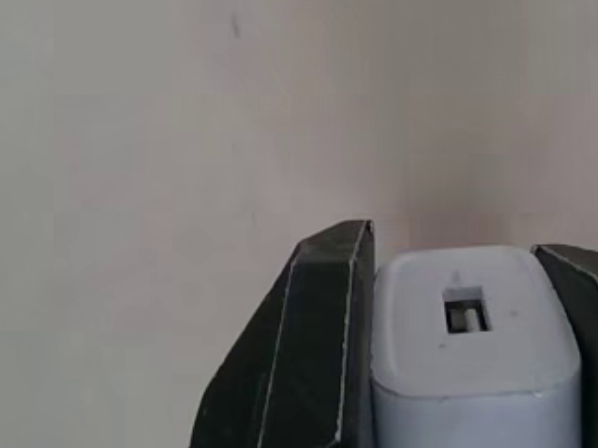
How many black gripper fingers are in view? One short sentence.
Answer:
There are two black gripper fingers in view.
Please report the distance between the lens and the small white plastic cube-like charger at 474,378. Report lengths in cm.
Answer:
Approx. 7.3 centimetres.
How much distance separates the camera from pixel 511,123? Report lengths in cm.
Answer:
Approx. 11.9 centimetres.
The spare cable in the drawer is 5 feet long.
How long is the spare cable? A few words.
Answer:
5 feet long
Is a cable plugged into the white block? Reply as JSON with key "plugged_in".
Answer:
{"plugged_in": false}
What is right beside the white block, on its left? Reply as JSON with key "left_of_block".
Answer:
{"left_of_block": "black gripper finger"}
